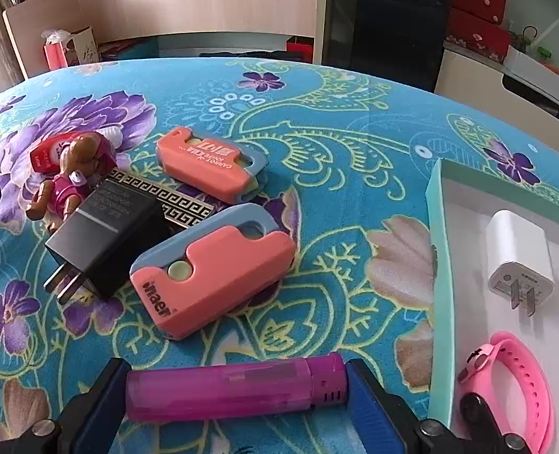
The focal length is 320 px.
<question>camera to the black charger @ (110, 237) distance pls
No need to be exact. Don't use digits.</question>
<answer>one hundred thirty millimetres</answer>
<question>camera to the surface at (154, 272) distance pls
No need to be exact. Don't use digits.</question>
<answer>one hundred twenty-two millimetres</answer>
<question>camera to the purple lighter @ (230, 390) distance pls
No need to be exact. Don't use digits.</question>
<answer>ninety-seven millimetres</answer>
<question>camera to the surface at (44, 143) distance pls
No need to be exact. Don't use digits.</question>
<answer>one hundred ninety-four millimetres</answer>
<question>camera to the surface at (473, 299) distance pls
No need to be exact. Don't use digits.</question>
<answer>one hundred forty-five millimetres</answer>
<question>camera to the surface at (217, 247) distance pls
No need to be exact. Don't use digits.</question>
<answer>one hundred thirty-five millimetres</answer>
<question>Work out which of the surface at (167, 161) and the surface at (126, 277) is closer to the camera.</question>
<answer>the surface at (126, 277)</answer>
